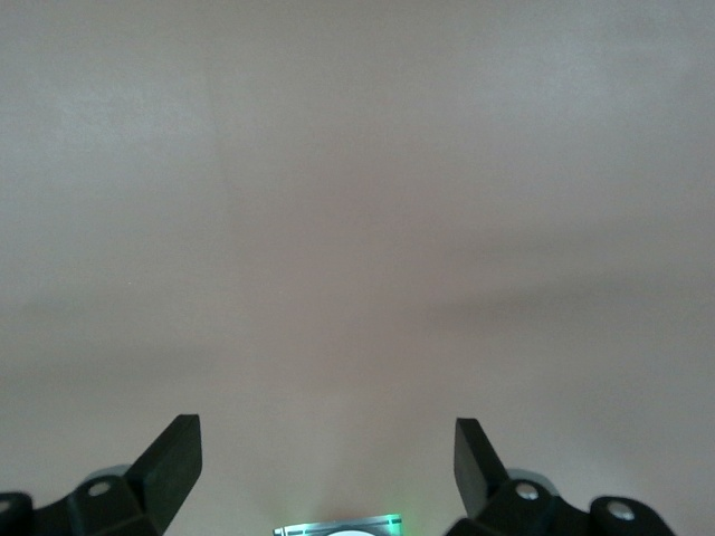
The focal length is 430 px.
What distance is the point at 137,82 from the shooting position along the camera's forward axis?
0.49m

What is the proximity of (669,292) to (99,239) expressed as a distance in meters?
0.75

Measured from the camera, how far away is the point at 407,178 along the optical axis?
530 mm

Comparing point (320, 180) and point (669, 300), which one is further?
point (669, 300)

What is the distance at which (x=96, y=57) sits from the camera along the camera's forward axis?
18.98 inches

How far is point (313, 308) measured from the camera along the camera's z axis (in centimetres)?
56.5

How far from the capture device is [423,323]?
0.58 m

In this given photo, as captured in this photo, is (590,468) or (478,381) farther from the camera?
(590,468)

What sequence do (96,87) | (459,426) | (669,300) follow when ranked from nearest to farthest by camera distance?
(459,426)
(96,87)
(669,300)

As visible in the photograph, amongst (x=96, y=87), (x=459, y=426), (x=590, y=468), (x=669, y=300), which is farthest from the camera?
(x=590, y=468)

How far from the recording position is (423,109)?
1.679ft

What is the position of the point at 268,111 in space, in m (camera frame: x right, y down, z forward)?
(-0.107, -0.186, 0.504)

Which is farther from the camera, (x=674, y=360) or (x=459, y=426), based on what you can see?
(x=674, y=360)

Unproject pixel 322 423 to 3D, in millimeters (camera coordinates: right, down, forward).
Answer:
(-53, 216, 606)

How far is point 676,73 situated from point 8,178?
80.7 centimetres

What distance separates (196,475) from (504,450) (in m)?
0.59

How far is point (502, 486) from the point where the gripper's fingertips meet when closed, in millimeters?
72

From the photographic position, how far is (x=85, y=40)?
0.48 meters

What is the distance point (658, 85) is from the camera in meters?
0.52

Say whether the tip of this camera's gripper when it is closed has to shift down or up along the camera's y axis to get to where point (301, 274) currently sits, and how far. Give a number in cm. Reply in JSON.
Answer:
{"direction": "up", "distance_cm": 5.4}

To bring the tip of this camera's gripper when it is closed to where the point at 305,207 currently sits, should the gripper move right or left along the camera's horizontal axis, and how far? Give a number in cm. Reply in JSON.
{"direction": "left", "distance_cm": 5.7}

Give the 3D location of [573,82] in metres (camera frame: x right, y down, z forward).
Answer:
(0.254, -0.224, 0.511)

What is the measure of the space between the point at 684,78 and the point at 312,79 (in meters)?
0.45

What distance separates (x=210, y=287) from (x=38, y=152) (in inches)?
9.90

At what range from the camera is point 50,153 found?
504mm

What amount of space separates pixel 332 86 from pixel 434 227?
208 mm

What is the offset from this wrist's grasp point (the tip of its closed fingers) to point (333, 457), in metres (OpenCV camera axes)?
(-0.028, 0.210, 0.456)
